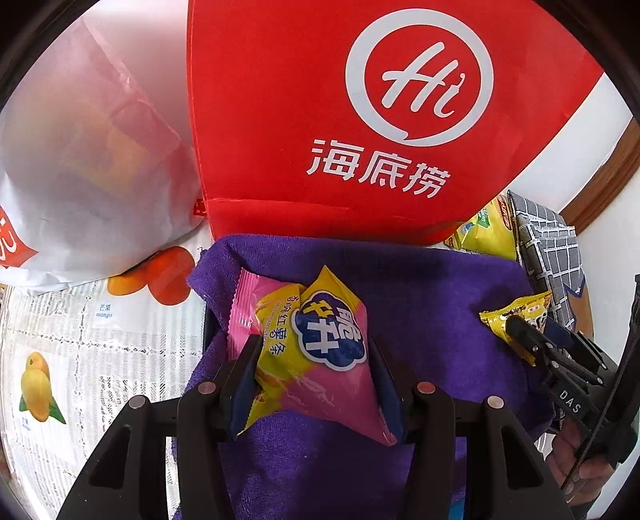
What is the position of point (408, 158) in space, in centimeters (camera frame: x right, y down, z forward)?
(5.6, -7.2, 12.8)

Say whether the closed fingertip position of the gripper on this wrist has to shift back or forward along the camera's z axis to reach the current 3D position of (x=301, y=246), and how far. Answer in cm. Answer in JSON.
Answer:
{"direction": "forward", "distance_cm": 3.2}

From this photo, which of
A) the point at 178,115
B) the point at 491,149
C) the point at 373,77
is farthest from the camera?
the point at 178,115

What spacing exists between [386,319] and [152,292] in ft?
0.60

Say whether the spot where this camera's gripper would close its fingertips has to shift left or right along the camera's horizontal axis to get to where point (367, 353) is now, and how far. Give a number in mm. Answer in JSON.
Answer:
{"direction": "right", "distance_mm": 23}

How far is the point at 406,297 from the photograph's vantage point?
7.81 inches

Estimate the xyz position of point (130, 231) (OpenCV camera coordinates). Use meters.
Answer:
(-0.124, -0.031, 0.128)

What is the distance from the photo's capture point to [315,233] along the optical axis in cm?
18.6

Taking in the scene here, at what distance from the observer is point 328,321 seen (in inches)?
4.39

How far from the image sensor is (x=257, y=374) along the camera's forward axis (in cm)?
10.3

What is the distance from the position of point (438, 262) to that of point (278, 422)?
0.579 feet

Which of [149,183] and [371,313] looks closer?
[149,183]

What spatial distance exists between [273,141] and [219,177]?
0.135 ft

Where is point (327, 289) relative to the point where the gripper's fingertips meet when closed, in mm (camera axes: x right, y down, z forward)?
(6, -29, 1)

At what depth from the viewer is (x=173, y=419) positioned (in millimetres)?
61

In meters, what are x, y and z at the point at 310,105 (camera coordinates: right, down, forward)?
(-0.002, -0.083, 0.097)

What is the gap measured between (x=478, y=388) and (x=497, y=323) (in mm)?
64

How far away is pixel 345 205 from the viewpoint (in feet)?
0.54

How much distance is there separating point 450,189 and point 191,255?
20.5cm

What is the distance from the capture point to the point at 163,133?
12.3 centimetres

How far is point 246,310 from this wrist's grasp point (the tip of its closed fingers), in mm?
43

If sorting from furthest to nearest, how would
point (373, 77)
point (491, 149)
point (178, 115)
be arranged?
point (178, 115) → point (491, 149) → point (373, 77)

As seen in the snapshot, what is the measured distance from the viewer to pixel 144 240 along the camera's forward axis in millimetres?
146

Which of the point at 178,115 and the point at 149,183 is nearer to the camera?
the point at 149,183

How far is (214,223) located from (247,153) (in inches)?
2.59

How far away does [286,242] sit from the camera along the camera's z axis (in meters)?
0.16

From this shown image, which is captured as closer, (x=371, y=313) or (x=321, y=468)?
(x=321, y=468)
